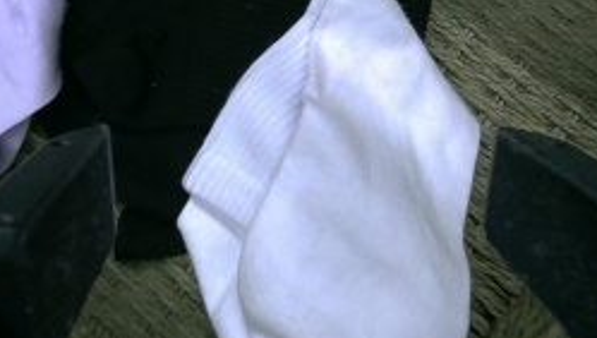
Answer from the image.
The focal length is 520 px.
- the black sock seen at (142, 41) camera range: 214 millimeters
- the white sock seen at (346, 233) distance to camera: 190 millimeters
- the spot at (46, 34) depth: 195 millimeters
- the spot at (509, 320) distance from viewpoint: 215 millimeters
- range to the spot at (401, 214): 188 millimeters
- lens-to-spot at (116, 22) distance: 212 millimeters
